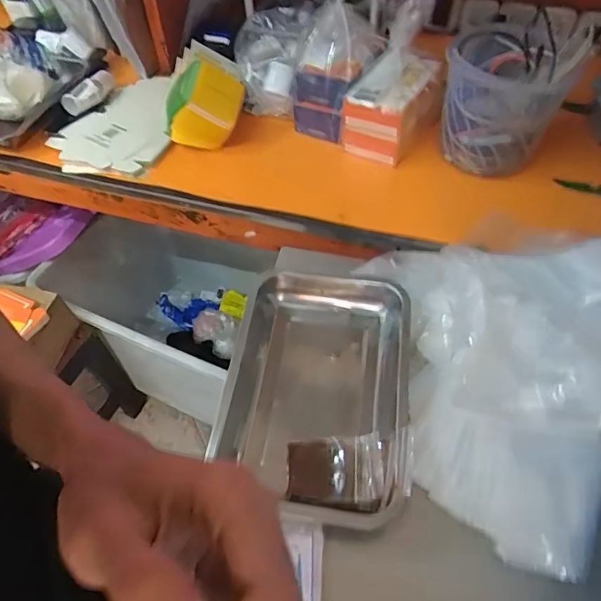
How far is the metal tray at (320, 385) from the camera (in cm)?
59.6
